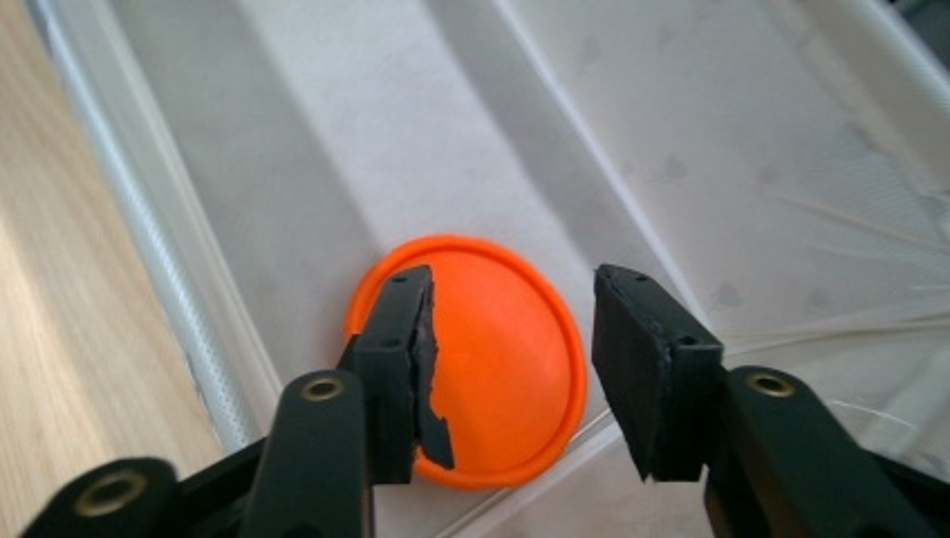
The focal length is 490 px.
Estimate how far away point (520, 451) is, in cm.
27.0
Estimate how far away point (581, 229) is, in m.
0.341
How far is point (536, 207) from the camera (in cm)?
33.8
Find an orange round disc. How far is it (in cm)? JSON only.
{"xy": [494, 359], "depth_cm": 28.4}
